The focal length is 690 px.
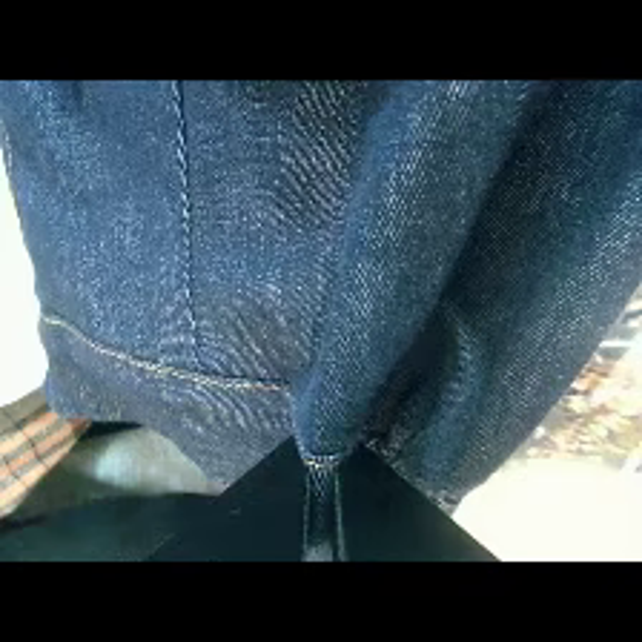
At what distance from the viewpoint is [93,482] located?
365 millimetres

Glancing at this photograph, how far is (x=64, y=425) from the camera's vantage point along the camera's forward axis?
13.57 inches

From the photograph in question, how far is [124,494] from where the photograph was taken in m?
0.36

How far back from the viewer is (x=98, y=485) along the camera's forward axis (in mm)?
365

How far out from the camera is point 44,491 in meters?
0.35

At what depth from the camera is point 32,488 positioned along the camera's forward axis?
350 mm
